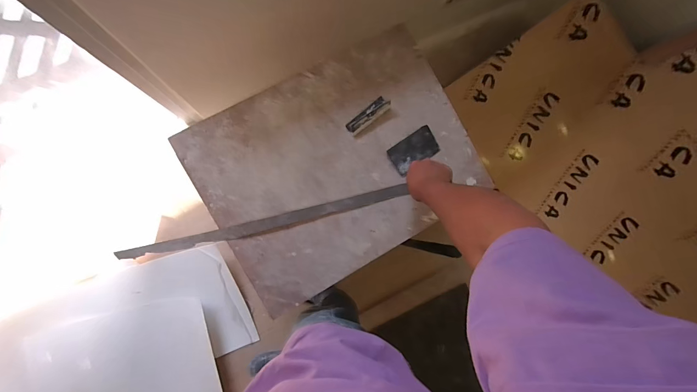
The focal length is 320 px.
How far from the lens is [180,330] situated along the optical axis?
48.92 inches

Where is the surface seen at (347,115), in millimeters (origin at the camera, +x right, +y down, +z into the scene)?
(-2, -187, 726)

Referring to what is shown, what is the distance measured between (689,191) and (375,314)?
4.056 feet

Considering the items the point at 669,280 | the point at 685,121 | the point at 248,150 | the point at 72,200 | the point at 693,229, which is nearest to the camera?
the point at 248,150

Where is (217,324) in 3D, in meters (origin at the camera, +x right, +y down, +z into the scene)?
(-0.508, 0.496, 1.218)

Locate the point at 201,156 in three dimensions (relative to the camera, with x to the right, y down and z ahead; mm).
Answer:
(-320, -87, 685)

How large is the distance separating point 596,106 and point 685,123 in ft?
0.849

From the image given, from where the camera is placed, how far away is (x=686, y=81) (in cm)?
98.8

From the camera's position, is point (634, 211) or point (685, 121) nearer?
point (685, 121)

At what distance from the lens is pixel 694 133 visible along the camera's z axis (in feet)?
3.402

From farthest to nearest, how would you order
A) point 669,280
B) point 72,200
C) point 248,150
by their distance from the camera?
point 72,200
point 669,280
point 248,150

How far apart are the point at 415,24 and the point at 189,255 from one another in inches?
48.80

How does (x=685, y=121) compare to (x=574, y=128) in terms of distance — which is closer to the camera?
(x=685, y=121)

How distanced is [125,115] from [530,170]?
1915 millimetres

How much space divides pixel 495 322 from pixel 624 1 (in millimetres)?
1444

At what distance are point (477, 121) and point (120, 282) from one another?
5.203 ft

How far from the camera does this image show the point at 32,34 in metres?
1.287

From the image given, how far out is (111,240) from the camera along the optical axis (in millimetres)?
1606

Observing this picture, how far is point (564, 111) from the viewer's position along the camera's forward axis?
1.278 m

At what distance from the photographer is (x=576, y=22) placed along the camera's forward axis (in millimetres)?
1184

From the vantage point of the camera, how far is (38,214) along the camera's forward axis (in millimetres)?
1349

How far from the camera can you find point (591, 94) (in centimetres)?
120.9

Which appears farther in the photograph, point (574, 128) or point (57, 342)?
point (574, 128)
